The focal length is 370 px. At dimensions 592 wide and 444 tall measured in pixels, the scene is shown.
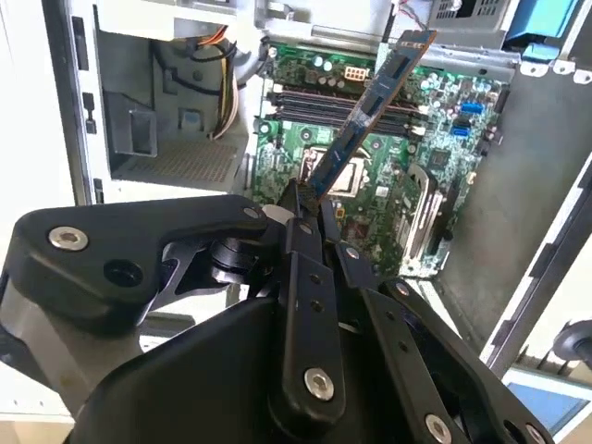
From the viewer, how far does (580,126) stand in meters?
0.272

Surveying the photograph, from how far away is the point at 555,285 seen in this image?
28.2 centimetres

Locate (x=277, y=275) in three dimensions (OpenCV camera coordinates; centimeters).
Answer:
(-0.5, 1.5, 9.9)

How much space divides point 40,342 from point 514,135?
0.397m

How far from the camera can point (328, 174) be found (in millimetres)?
157

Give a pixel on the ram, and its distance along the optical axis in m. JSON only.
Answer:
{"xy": [373, 101], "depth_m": 0.149}

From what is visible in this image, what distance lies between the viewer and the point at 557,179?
289mm

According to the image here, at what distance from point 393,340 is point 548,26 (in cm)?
22.7

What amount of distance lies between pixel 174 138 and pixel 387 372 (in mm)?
339

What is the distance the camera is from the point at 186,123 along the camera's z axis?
1.239 feet

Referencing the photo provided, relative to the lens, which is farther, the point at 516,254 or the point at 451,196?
the point at 451,196

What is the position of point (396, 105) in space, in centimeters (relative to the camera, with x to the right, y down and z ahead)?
(9.9, -11.2, 35.5)

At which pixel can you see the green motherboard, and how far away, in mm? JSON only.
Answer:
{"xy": [436, 149], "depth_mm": 389}

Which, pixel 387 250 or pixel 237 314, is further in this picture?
pixel 387 250

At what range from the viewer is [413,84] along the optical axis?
14.09 inches

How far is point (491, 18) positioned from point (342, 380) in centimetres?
26.3

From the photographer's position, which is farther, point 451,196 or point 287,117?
point 451,196

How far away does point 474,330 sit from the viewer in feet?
1.250

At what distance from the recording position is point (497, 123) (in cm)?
37.6
